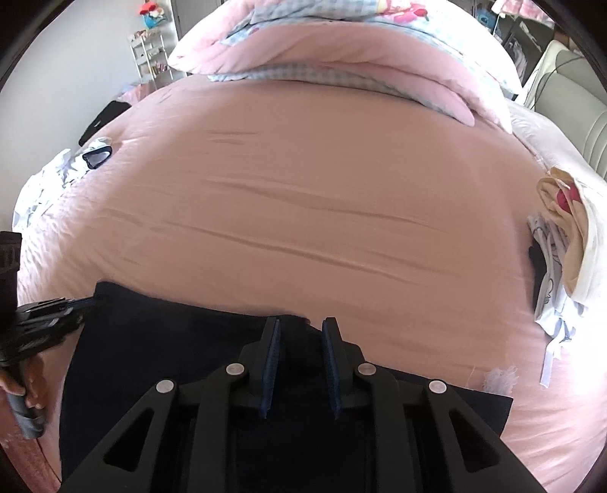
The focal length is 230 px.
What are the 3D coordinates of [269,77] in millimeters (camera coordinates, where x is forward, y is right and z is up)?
(381, -71, 389)

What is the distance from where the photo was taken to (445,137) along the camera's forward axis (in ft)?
0.802

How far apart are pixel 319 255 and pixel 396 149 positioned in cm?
16.4

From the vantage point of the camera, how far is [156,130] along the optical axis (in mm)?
293

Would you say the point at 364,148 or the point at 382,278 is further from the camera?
the point at 364,148

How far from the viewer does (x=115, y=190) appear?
208 mm

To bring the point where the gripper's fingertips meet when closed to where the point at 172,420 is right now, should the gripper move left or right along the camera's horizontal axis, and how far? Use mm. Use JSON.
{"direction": "left", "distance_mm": 40}

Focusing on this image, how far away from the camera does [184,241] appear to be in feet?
0.531

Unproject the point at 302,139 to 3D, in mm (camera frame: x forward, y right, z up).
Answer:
(227, -1, 131)

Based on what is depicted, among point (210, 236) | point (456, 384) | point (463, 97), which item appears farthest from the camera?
point (463, 97)

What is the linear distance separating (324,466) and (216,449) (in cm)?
7.2

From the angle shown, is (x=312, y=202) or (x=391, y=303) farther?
(x=312, y=202)

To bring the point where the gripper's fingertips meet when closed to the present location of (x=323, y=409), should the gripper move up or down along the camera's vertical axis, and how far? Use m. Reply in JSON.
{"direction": "down", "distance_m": 0.035}

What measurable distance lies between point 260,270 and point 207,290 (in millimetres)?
36

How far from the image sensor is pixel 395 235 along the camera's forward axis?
0.519ft

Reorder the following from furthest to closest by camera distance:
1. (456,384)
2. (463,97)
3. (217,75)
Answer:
(217,75), (463,97), (456,384)

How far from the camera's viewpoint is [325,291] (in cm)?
13.8

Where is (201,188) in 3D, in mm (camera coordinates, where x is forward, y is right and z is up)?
(190, -91, 67)

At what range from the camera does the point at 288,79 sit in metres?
0.368

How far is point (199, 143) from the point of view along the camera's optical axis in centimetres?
23.7

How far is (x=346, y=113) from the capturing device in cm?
26.9

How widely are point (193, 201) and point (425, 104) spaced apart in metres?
0.402

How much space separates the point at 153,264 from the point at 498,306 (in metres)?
0.258

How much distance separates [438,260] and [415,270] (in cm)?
2.3

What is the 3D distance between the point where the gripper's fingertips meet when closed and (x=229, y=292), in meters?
0.051

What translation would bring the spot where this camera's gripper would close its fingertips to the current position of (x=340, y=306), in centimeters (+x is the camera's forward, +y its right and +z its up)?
(0.4, 2.0, 1.2)

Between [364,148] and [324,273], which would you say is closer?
[324,273]
